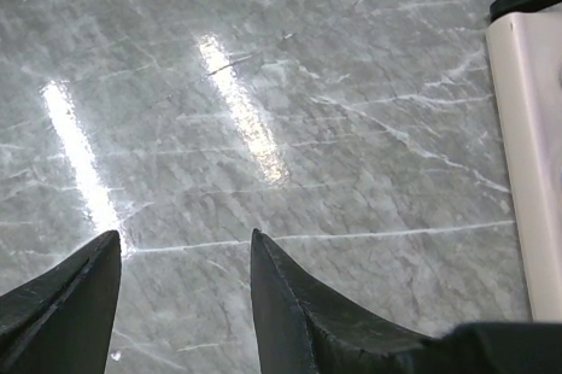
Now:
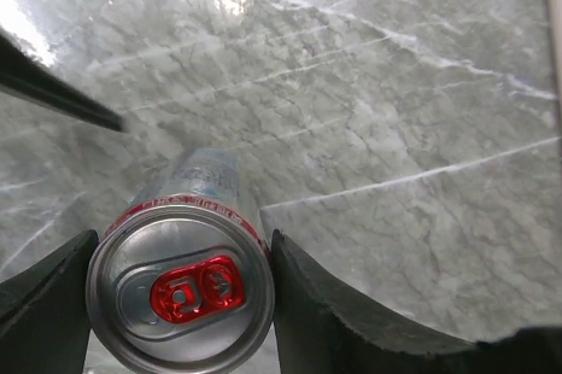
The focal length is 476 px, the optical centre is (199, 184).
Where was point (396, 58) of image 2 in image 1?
[393, 145]
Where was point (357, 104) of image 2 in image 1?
[363, 172]
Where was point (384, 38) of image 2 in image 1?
[385, 131]
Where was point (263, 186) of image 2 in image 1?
[286, 220]
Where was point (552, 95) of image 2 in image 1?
[506, 190]
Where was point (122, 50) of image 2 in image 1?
[203, 110]
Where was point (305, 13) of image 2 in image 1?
[332, 107]
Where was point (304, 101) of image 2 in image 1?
[324, 164]
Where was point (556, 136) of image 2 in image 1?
[511, 220]
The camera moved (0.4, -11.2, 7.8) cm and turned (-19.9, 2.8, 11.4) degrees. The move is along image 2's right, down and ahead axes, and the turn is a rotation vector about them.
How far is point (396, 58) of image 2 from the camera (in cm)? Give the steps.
Same point in image 1: (393, 145)
Lens distortion: small
Corrected for the turn = (393, 145) rotated by (19.9, -2.8, -11.4) degrees = (356, -71)
Disparity in y = -71 − 58 = -129 px
Pixels from centre = -71 − 184 = -255 px
Depth = (focal length × move down − pixels from centre × move ahead) ÷ disparity = (476 × (-11.2) − (-255) × 7.8) ÷ (-129) = (-5331.2 − (-1989)) ÷ (-129) = -3342.2 ÷ (-129) = 25.9 cm
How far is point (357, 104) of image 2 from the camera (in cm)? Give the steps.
Same point in image 1: (363, 172)
Lens distortion: small
Corrected for the turn = (363, 172) rotated by (19.9, -2.8, -11.4) degrees = (327, -33)
Disparity in y = -33 − 104 = -137 px
Pixels from centre = -33 − 184 = -217 px
Depth = (focal length × move down − pixels from centre × move ahead) ÷ disparity = (476 × (-11.2) − (-217) × 7.8) ÷ (-137) = (-5331.2 − (-1692.6)) ÷ (-137) = -3638.6 ÷ (-137) = 26.6 cm
